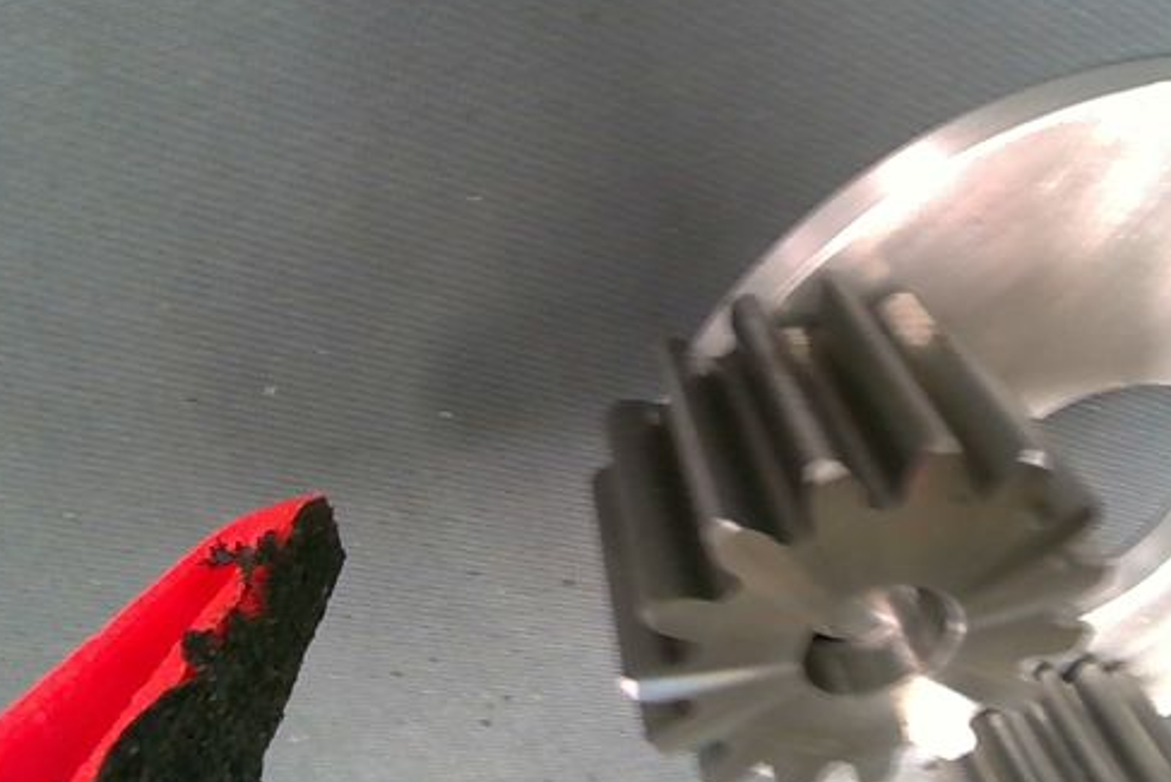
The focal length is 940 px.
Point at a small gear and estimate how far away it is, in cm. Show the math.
Location: (849, 554)
Endpoints: (638, 701), (1001, 392)
Size in the image = √((1001 - 638)² + (701 - 392)²) = 477 px
True size ≈ 4.5 cm
Depth = focal length × true size / size in the image = 940 × 4.5 / 477 = 8.9 cm
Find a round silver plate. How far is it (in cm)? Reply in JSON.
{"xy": [1133, 224], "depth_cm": 10.9}
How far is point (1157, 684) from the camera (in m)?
0.171
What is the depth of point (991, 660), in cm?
9.4
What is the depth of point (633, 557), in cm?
8.6
